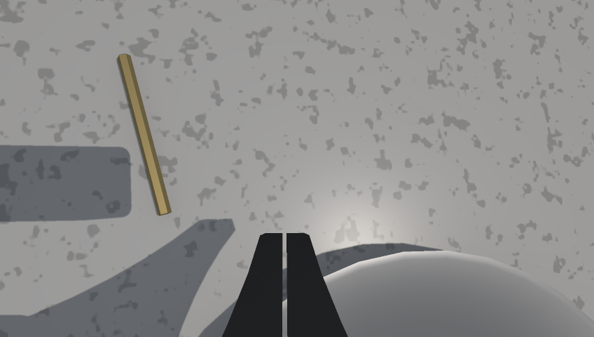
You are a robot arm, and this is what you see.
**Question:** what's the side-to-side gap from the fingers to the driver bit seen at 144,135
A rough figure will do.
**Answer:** Left by 5 cm

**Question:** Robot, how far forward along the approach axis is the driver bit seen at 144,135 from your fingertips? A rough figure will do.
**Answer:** 5 cm

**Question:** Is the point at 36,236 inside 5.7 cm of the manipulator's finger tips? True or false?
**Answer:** False

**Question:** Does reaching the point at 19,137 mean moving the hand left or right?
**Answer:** Left

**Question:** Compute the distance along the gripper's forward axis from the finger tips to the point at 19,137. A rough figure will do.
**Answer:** 4 cm

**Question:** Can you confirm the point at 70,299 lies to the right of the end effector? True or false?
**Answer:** False

